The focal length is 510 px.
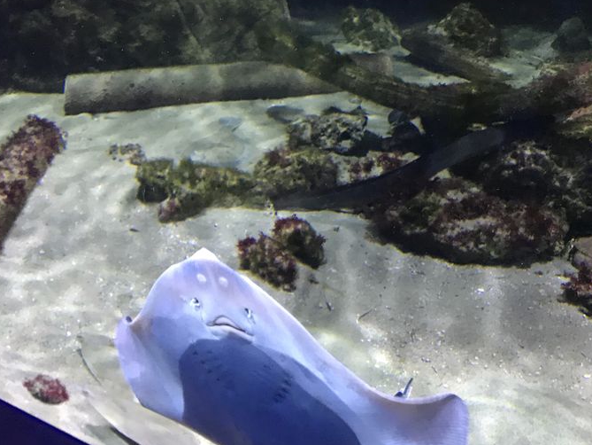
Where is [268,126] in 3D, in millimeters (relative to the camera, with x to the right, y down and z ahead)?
(-360, -1304, 6937)

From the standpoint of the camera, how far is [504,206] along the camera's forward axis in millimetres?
4877

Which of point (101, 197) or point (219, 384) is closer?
point (219, 384)

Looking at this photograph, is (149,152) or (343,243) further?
(149,152)

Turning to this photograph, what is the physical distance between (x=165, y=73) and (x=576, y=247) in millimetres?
5986

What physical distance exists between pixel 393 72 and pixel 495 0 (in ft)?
15.1

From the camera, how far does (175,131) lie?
6.49 metres

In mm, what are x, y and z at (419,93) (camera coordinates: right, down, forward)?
(1400, -1450, 5624)

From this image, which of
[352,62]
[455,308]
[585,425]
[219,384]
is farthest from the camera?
[352,62]

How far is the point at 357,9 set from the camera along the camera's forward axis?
1235 cm

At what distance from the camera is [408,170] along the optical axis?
5.28 meters

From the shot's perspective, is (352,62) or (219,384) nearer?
(219,384)

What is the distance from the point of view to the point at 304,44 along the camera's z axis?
264 inches

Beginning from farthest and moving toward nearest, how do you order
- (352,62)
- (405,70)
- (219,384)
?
(405,70)
(352,62)
(219,384)

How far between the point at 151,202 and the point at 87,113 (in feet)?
9.55

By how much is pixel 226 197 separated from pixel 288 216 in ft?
2.26

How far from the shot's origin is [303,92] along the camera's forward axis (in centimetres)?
800

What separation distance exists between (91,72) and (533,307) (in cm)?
700

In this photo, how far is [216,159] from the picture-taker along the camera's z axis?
583 centimetres

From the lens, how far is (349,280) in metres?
4.45

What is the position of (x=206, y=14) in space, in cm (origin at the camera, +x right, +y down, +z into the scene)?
(-143, -336, 833)

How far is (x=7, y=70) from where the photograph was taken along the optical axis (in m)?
8.08

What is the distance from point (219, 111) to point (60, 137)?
2.08m
